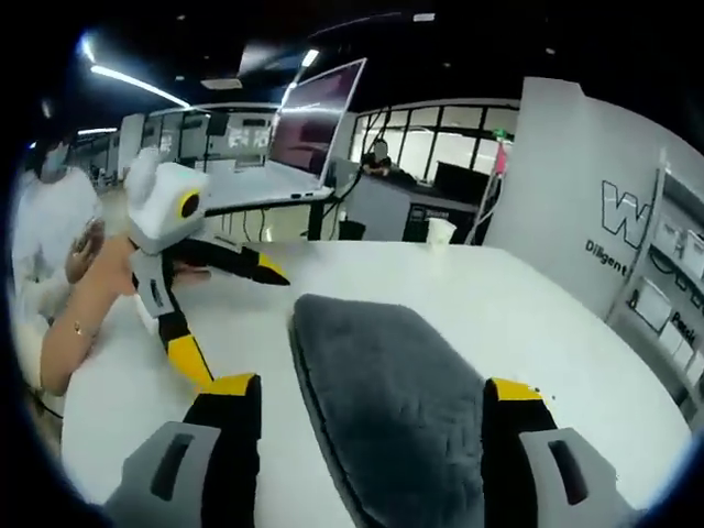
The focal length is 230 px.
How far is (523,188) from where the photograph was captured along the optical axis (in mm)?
1941

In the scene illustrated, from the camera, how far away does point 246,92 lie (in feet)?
12.79

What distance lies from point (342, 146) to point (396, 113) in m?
2.06

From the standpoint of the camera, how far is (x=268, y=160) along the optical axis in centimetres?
53.6

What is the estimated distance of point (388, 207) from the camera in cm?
218.4

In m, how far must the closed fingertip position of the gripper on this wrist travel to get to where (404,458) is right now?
0.09

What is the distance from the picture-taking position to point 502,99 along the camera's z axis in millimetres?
2233

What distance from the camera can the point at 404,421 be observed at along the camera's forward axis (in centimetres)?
17.4

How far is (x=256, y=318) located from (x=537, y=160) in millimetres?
2720

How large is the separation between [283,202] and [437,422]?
0.35 metres

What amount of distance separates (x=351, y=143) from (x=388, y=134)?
161.2cm

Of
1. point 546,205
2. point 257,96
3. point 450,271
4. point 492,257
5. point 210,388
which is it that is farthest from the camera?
point 257,96

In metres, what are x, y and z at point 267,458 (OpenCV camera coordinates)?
(-0.075, 0.142, 0.127)

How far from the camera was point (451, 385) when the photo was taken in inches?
8.50

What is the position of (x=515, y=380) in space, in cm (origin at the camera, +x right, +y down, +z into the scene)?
(20.4, 14.4, 24.5)

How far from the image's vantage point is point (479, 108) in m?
2.69

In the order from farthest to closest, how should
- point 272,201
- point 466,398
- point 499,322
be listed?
1. point 499,322
2. point 272,201
3. point 466,398

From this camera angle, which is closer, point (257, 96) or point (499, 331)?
point (499, 331)

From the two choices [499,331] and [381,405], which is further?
[499,331]

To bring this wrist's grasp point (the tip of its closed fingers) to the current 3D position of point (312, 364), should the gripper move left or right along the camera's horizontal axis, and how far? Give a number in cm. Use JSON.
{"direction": "left", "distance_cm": 6.2}

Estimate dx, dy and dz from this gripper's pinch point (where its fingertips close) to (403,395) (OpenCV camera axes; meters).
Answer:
(0.025, 0.060, 0.072)

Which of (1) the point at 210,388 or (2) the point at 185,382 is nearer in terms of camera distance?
(1) the point at 210,388

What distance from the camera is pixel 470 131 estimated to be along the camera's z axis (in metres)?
2.99

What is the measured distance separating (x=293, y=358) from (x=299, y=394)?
4.6 centimetres

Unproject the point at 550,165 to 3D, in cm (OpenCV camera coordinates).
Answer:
(189.2, -111.5, 161.4)

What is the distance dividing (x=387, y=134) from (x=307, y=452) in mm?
5974

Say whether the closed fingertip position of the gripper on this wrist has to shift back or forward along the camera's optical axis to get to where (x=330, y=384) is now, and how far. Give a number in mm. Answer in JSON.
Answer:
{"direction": "forward", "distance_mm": 70}
